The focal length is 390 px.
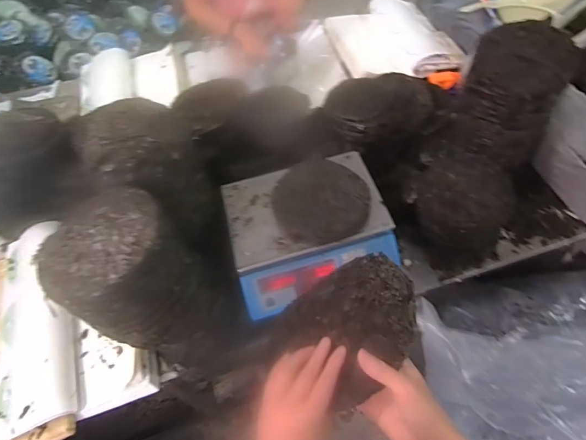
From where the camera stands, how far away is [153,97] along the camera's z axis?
1.33 metres

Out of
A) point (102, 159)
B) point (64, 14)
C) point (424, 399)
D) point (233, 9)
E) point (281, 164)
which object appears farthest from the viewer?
point (64, 14)

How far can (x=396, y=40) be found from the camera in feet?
4.51

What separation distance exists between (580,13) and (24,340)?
1.82 meters

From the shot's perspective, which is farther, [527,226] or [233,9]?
[233,9]

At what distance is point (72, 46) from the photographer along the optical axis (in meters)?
2.03

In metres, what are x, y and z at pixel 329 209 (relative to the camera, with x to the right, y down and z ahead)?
(0.080, -0.023, 0.805)

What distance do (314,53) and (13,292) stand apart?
1.15 m

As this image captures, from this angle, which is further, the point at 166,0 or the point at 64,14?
the point at 166,0

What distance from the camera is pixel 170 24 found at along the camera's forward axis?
230.6 centimetres

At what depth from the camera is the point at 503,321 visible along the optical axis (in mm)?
886

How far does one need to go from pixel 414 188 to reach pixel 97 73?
1217mm

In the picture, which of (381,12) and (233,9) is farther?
(381,12)

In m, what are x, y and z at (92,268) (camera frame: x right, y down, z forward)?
(-0.297, 0.070, 0.606)

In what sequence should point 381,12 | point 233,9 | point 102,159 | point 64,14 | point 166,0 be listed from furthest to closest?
point 166,0 → point 64,14 → point 381,12 → point 233,9 → point 102,159

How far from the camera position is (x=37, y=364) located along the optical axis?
0.86m

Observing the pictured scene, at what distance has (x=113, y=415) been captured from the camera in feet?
4.45

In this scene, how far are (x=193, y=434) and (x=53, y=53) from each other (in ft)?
6.21

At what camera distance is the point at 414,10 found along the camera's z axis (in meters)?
1.47

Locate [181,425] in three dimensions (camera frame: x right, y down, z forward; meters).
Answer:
(-0.396, 0.742, 1.473)

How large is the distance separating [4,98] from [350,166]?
129.6 centimetres

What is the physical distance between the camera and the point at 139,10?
7.482 feet

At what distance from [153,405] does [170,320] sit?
2.941ft
